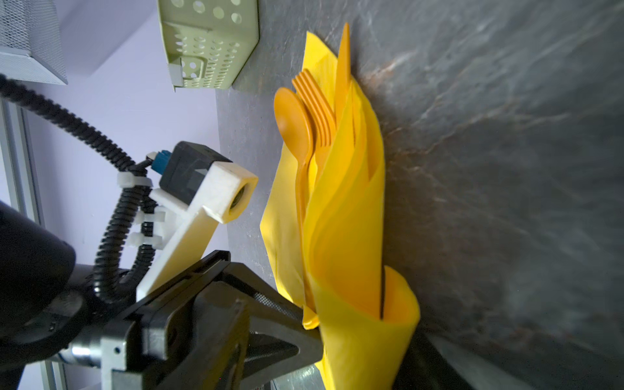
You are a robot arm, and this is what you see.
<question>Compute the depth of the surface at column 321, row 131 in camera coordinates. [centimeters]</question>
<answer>around 12.4 cm</answer>
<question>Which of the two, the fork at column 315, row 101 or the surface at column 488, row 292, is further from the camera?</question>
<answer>the fork at column 315, row 101</answer>
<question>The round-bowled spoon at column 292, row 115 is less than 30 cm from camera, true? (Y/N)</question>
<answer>Y</answer>
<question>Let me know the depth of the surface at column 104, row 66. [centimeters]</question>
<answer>around 50.5 cm</answer>
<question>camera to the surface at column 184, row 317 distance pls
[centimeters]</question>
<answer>around 11.8 cm</answer>
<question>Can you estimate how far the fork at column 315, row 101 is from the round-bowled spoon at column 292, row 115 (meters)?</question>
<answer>around 0.020 m</answer>
